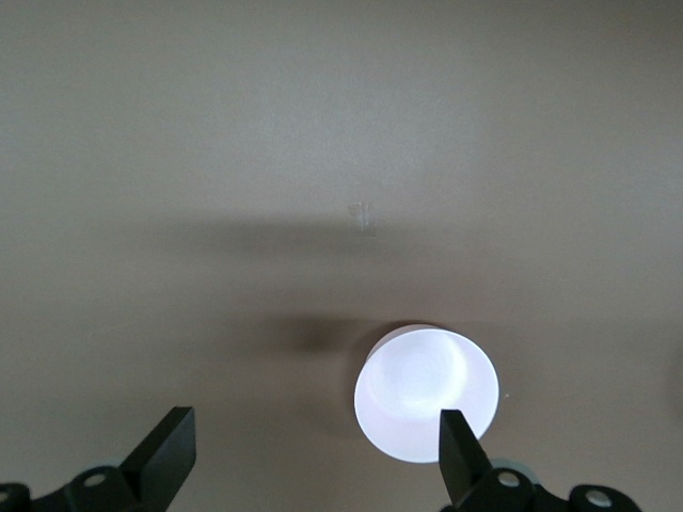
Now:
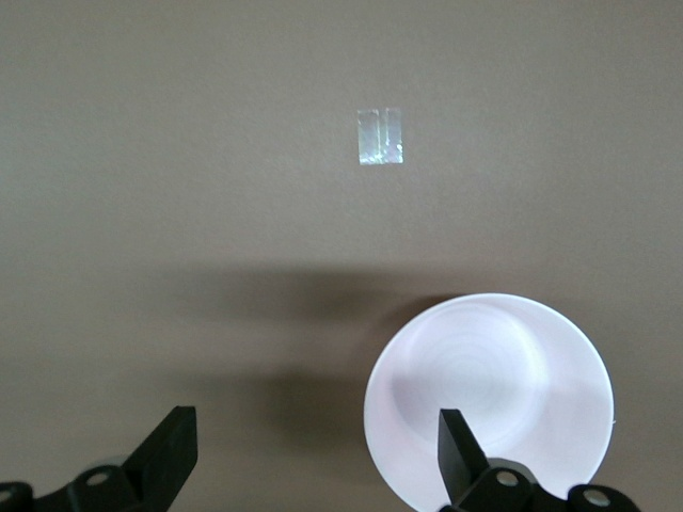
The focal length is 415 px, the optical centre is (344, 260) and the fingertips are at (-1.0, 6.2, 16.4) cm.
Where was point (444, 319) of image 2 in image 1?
[404, 338]
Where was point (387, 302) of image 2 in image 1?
[366, 326]
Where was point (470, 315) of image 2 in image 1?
[419, 334]
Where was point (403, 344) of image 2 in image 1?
[377, 351]
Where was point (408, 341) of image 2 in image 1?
[380, 350]
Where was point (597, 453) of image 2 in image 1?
[489, 415]
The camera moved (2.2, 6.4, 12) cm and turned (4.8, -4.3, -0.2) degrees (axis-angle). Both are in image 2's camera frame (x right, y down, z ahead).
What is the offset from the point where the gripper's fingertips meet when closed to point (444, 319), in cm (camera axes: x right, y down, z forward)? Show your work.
In image 1: (404, 338)
Lens distortion: small
Without the rotation = (404, 338) rotated by (-4.8, 4.3, 0.2) degrees = (437, 376)
Disparity in y = 376 − 319 = 57 px
Pixels from centre = 376 − 260 = 116 px
Depth = (focal length × move down − pixels from centre × move ahead) ÷ disparity = (415 × 6.4 − 116 × 12) ÷ 57 = (2656 − 1392) ÷ 57 = 1264 ÷ 57 = 22.2 cm
Right of the camera = (x − centre x) × depth ÷ focal length = (444 − 344) × 22.2 ÷ 415 = 5.3 cm
Down from the camera = (y − centre y) × depth ÷ focal length = (319 − 260) × 22.2 ÷ 415 = 3.2 cm
From the fingertips = (right, down, depth) − fingertips = (5.3, 3.2, 22.2) − (-1.0, 6.2, 16.4) = (6.3, -3.0, 5.8) cm
Between the fingers? no
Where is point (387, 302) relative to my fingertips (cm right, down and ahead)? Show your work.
In image 1: (366, 326)
Lens distortion: small
Without the rotation = (366, 326) rotated by (-4.8, 4.3, 0.2) degrees = (398, 363)
Disparity in y = 363 − 302 = 61 px
Pixels from centre = 363 − 260 = 103 px
Depth = (focal length × move down − pixels from centre × move ahead) ÷ disparity = (415 × 6.4 − 103 × 12) ÷ 61 = (2656 − 1236) ÷ 61 = 1420 ÷ 61 = 23.3 cm
Right of the camera = (x − centre x) × depth ÷ focal length = (387 − 344) × 23.3 ÷ 415 = 2.4 cm
Down from the camera = (y − centre y) × depth ÷ focal length = (302 − 260) × 23.3 ÷ 415 = 2.4 cm
From the fingertips = (right, down, depth) − fingertips = (2.4, 2.4, 23.3) − (-1.0, 6.2, 16.4) = (3.4, -3.8, 6.9) cm
Between the fingers? no
